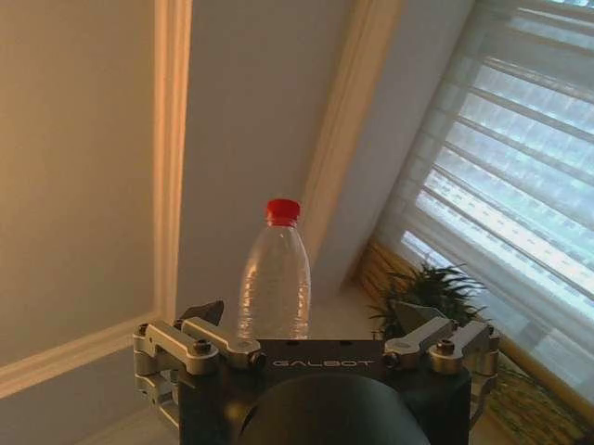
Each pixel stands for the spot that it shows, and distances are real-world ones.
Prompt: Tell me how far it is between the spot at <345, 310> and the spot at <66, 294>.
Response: 2.13 metres

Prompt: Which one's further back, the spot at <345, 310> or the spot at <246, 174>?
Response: the spot at <345, 310>

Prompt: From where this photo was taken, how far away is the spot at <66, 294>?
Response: 1.86 metres

